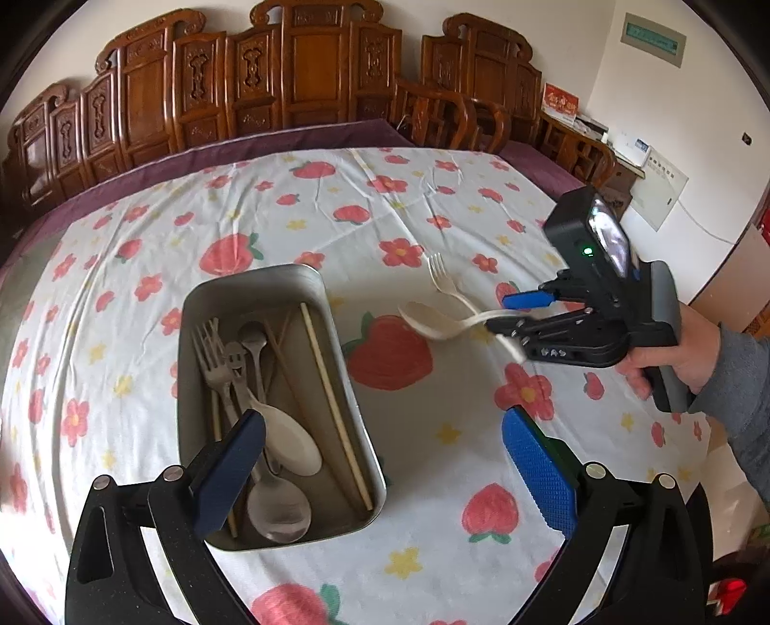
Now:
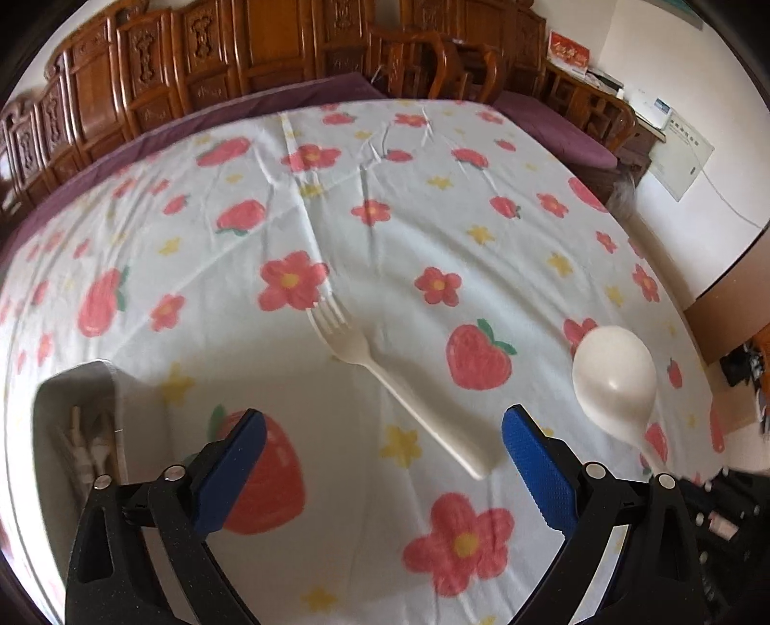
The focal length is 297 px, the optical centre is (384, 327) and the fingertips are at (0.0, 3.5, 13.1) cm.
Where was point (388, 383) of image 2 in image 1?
[470, 305]
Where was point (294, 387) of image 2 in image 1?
[417, 303]
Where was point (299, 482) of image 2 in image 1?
[428, 353]
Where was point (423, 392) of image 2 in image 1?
[487, 311]
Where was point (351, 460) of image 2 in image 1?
[457, 341]
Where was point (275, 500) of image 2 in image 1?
[413, 364]
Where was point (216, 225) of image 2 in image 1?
[333, 216]
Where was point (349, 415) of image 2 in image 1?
[451, 318]
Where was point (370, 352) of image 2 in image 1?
[457, 290]
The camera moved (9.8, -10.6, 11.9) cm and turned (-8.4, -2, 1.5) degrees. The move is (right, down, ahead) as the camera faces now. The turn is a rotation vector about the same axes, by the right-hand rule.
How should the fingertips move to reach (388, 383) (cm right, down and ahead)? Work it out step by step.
Same point in image 1: (470, 305)
Lens distortion: small
Corrected for the turn = (470, 305) rotated by (8.4, 2, -1.5) degrees = (482, 257)
Parallax in y = 257 - 383 = -126 px
Pixels from centre = 257 - 327 = -70 px
Depth = (focal length × move down - pixels from centre × move ahead) / parallax = (297 × (-10.6) - (-70) × 11.9) / (-126) = (-3148.2 - (-833)) / (-126) = -2315.2 / (-126) = 18.4 cm
Right of the camera = (x - centre x) × depth / focal length = (388 - 384) × 18.4 / 297 = 0.2 cm
Down from the camera = (y - centre y) × depth / focal length = (383 - 327) × 18.4 / 297 = 3.5 cm
From the fingertips = (right, down, depth) - fingertips = (0.2, 3.5, 18.4) - (0.0, 3.5, 13.1) = (0.2, 0.0, 5.3) cm
Is that point where the fingertips would close? no
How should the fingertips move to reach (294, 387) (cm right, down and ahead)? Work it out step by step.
Same point in image 1: (417, 303)
Lens distortion: small
Corrected for the turn = (417, 303) rotated by (8.4, 2, -1.5) degrees = (427, 257)
Parallax in x = 427 - 294 = 133 px
Pixels from centre = 427 - 384 = 43 px
Depth = (focal length × move right - pixels from centre × move ahead) / parallax = (297 × 9.8 - 43 × 11.9) / 133 = (2910.6 - 511.7) / 133 = 2398.9 / 133 = 18.0 cm
Right of the camera ≈ -5.8 cm
Down from the camera ≈ 3.9 cm
From the fingertips = (right, down, depth) - fingertips = (-5.8, 3.9, 18.0) - (0.0, 3.5, 13.1) = (-5.8, 0.4, 4.9) cm
Is that point where the fingertips would close? no
